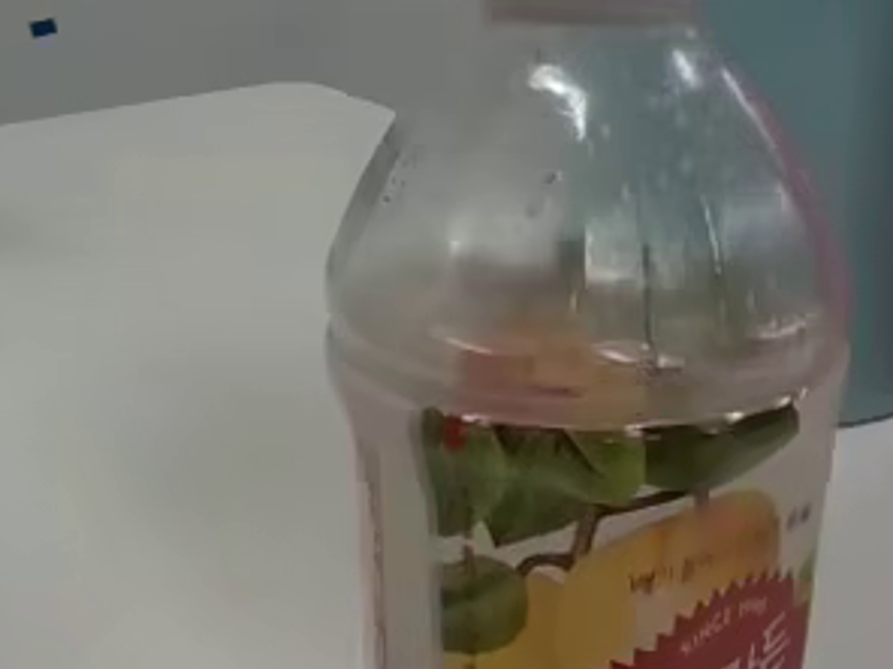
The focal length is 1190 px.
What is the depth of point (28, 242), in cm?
64.8
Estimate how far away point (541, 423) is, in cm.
13.4
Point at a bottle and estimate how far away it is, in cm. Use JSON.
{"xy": [589, 363], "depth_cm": 13.1}
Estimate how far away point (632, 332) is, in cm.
13.1
